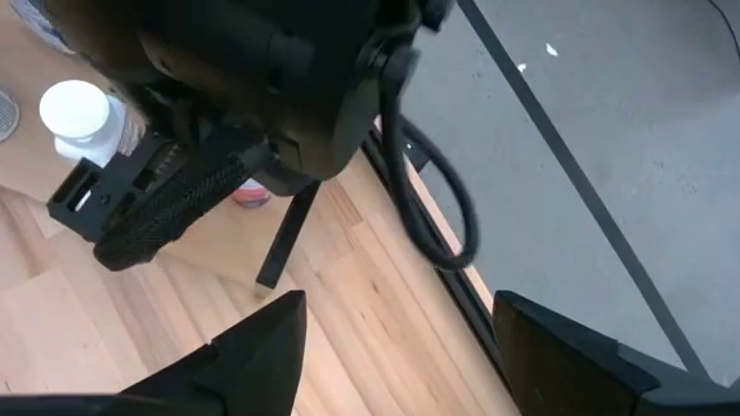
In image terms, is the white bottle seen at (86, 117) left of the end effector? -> yes
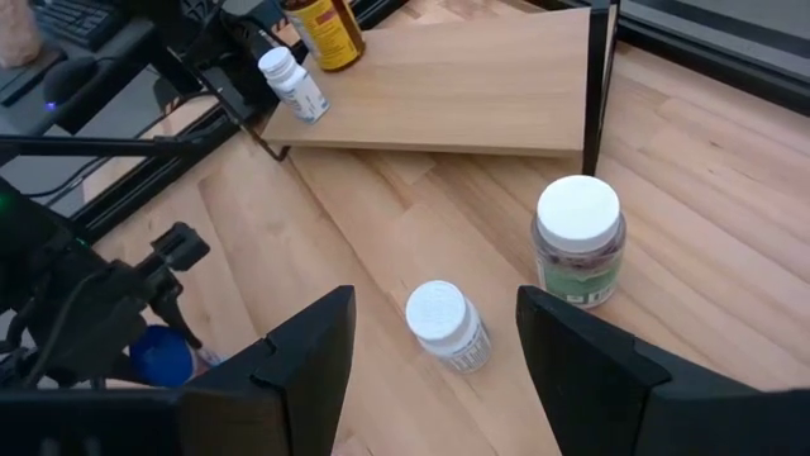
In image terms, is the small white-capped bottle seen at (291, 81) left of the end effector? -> yes
